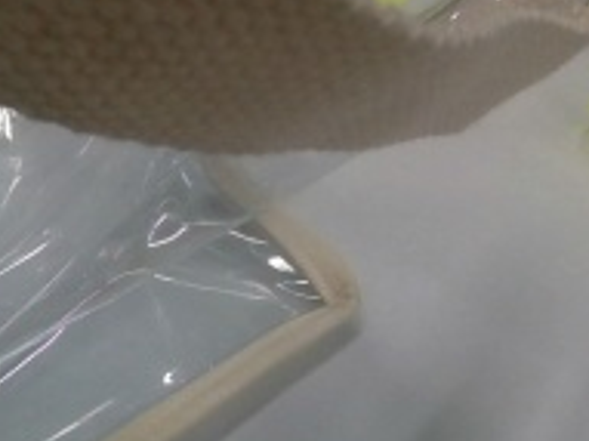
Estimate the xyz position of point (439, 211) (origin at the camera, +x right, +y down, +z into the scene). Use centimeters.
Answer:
(4.9, -0.3, 23.7)

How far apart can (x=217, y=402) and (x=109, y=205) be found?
7.3cm

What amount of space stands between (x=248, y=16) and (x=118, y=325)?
0.451 ft

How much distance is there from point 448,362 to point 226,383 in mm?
67

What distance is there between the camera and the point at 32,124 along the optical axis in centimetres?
22.2

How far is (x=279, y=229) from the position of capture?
211mm

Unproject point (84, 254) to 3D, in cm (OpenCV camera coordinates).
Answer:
(-5.9, 0.9, 18.2)

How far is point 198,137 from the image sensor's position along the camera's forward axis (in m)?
0.060

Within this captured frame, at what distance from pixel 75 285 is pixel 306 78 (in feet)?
0.453

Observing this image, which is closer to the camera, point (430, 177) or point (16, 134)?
point (16, 134)

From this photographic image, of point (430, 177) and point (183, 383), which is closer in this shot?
point (183, 383)

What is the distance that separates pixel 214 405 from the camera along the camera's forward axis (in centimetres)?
15.4

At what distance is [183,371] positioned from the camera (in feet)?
0.540

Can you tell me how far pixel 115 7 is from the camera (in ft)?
0.145

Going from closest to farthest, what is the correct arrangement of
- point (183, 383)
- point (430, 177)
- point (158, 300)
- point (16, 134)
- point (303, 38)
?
1. point (303, 38)
2. point (183, 383)
3. point (158, 300)
4. point (16, 134)
5. point (430, 177)

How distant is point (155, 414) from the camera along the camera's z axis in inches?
5.75

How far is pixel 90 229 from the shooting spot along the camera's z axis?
188mm

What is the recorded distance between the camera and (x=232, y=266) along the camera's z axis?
0.193m

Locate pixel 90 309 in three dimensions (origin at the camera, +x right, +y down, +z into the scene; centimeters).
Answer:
(-5.4, 2.4, 17.2)

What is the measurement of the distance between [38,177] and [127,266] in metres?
0.048

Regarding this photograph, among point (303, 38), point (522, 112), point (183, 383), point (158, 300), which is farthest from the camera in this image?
point (522, 112)

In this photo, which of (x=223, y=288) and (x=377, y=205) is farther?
(x=377, y=205)

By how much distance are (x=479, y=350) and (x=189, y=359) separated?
0.083 m
